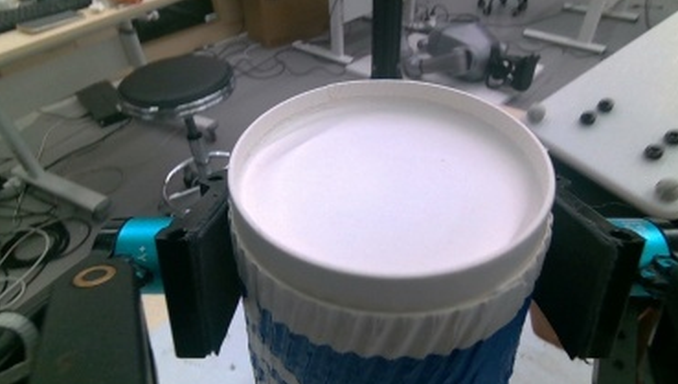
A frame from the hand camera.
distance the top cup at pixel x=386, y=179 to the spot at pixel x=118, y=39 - 194.8 centimetres
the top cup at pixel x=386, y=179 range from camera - 7.8 centimetres
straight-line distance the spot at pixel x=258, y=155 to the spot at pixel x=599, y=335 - 7.6 centimetres
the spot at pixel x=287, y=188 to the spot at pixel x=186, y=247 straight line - 2.1 centimetres
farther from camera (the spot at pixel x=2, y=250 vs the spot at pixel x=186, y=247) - the spot at pixel x=2, y=250
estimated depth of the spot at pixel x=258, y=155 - 8.4 centimetres
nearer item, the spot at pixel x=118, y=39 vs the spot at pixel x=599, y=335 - the spot at pixel x=599, y=335
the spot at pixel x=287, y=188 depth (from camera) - 7.7 centimetres
